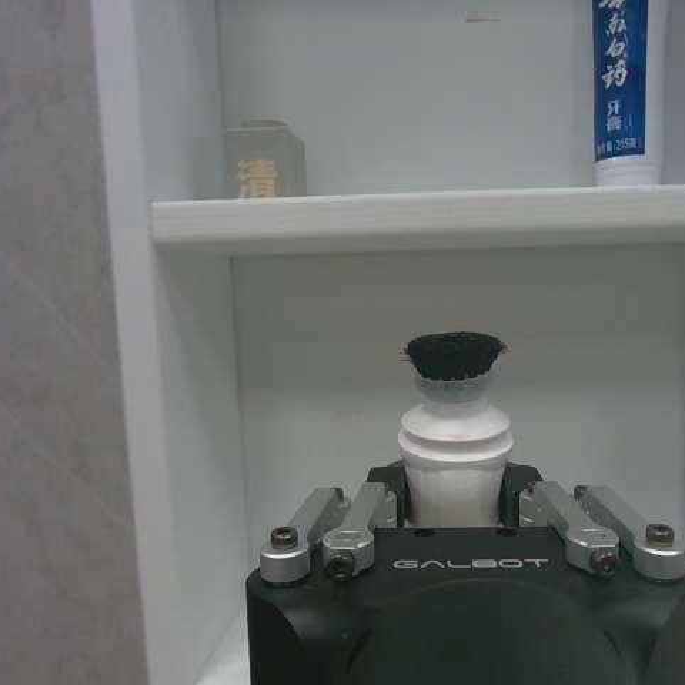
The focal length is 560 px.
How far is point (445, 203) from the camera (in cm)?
24.8
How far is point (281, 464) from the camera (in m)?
0.338
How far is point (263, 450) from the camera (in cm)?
33.7
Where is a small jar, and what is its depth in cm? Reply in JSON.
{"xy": [264, 157], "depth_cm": 27.3}
